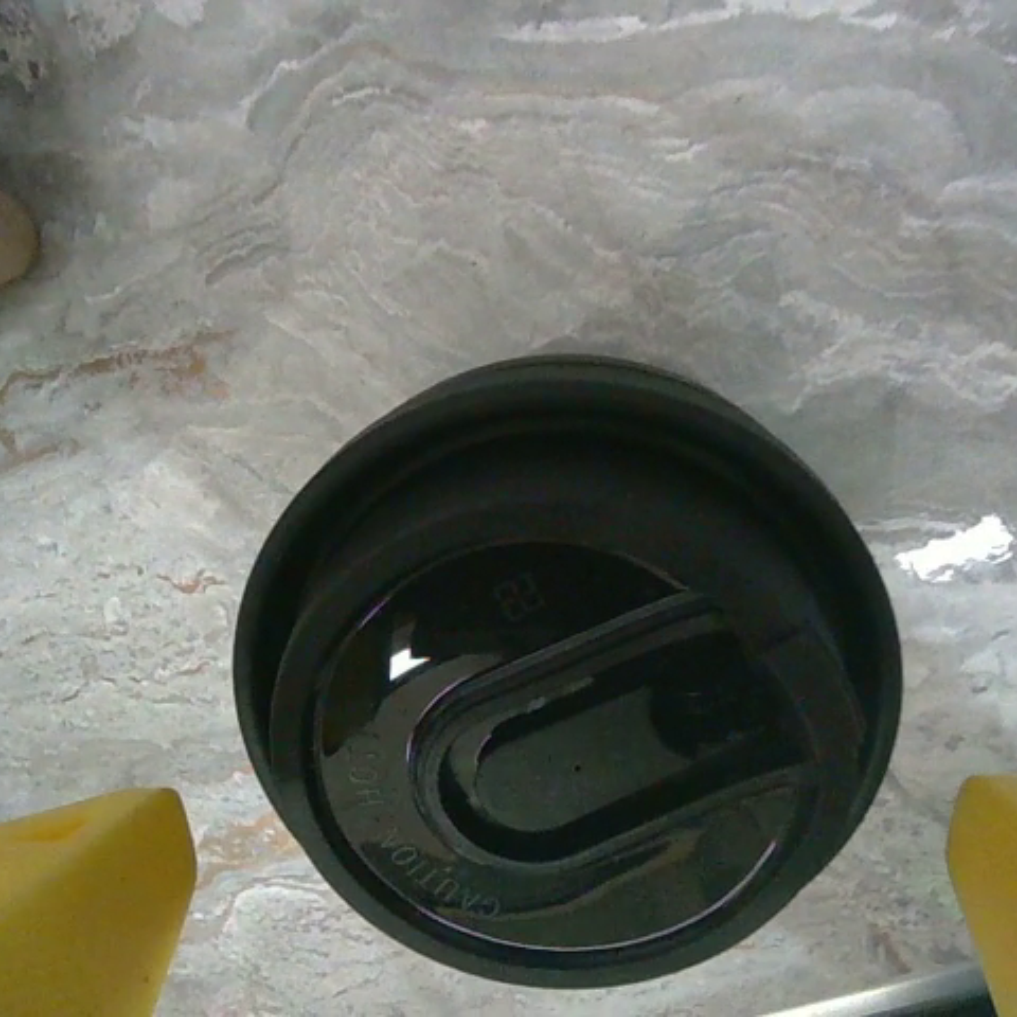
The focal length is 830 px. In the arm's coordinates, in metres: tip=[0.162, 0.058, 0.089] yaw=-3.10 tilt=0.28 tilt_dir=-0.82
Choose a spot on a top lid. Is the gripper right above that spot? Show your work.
Top lid: at (564, 668)
Where the gripper would land: (580, 793)
Error right in the picture ≈ -0.001 m
Error up in the picture ≈ 0.017 m
Picture right, in the arm's axes = (cos(yaw), sin(yaw)) = (cos(-3.10), sin(-3.10)) = (-0.999, -0.042)
Picture up, in the arm's axes = (-sin(yaw), cos(yaw)) = (0.042, -0.999)
Move = error right × picture right + error up × picture up = -0.001 × (-0.999, -0.042) + 0.017 × (0.042, -0.999) = (0.002, -0.017) m
New position = tip + move = (0.162, 0.058) + (0.002, -0.017) = (0.164, 0.041) m
Length of the move = √(0.002² + (-0.017)²) = 0.017 m
Lined up (within 0.02 m)? 0.017 < 0.02, so yes
